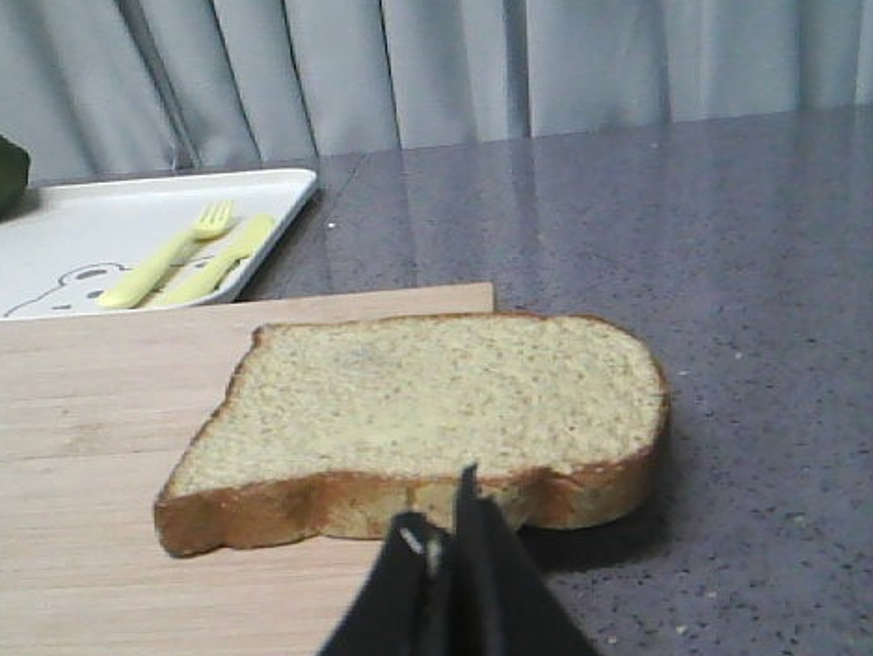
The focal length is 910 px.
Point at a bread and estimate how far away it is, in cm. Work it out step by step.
Location: (345, 427)
Endpoints: (192, 443), (667, 409)
Span in the image = sqrt((667 - 192)**2 + (443 - 409)**2) = 476 px
True span ~ 13.9 cm
Distance from the camera = focal length * true span / span in the image = 910 * 13.9 / 476 = 26.6 cm
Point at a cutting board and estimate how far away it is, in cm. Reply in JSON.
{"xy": [21, 623], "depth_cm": 23.3}
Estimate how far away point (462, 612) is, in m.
0.094
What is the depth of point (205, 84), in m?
0.749
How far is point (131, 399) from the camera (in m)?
0.343
